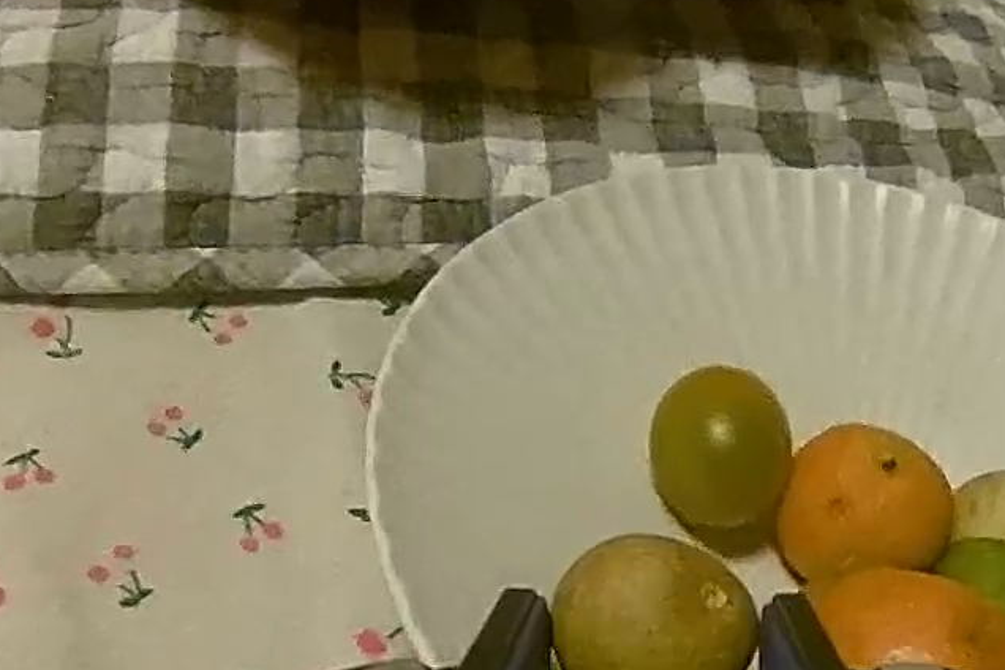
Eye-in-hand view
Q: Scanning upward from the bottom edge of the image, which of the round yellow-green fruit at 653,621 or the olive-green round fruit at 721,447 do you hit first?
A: the round yellow-green fruit
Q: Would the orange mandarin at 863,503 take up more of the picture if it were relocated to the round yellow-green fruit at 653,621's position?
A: yes
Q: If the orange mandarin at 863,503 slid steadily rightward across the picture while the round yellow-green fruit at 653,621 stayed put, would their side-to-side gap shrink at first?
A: no
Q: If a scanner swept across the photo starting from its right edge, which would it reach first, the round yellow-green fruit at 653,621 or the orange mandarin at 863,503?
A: the orange mandarin
